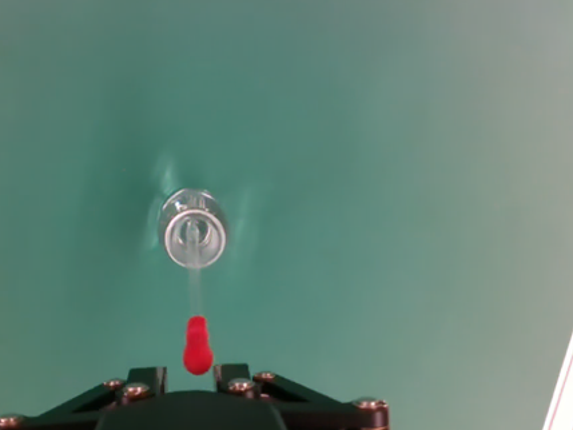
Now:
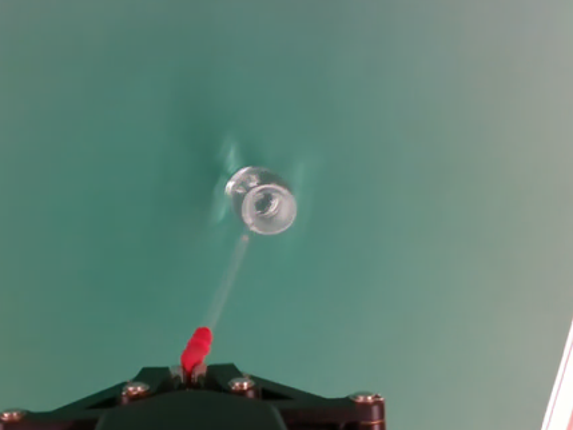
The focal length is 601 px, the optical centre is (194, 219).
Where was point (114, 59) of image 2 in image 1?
[35, 59]
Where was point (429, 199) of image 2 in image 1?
[393, 236]
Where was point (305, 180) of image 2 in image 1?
[251, 208]
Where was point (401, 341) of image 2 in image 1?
[358, 397]
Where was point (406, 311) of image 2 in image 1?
[365, 363]
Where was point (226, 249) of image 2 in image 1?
[159, 281]
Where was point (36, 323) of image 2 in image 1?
out of view
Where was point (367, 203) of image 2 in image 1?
[322, 237]
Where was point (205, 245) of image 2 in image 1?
[134, 275]
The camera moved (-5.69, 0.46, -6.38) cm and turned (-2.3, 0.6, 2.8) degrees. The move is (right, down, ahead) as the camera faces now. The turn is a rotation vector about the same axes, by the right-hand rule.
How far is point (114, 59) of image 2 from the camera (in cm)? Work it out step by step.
Match in image 1: (35, 59)
Lens distortion: small
With the camera's turn undone = (35, 59) rotated by (2.3, -0.6, -2.8) degrees = (18, 41)
Disparity in x = 18 - 114 = -96 px
Pixels from centre = 18 - 194 = -176 px
Depth = (focal length × move right - pixels from centre × move ahead) / disparity = (601 × (-5.69) - (-176) × (-6.38)) / (-96) = (-3419.69 - 1122.88) / (-96) = -4542.57 / (-96) = 47.3 cm
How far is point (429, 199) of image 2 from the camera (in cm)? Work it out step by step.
Match in image 1: (393, 236)
Lens distortion: small
With the camera's turn undone = (393, 236) rotated by (2.3, -0.6, -2.8) degrees = (386, 202)
Disparity in x = 386 - 429 = -43 px
Pixels from centre = 386 - 194 = 192 px
Depth = (focal length × move right - pixels from centre × move ahead) / disparity = (601 × (-5.69) - 192 × (-6.38)) / (-43) = (-3419.69 - (-1224.96)) / (-43) = -2194.73 / (-43) = 51.0 cm
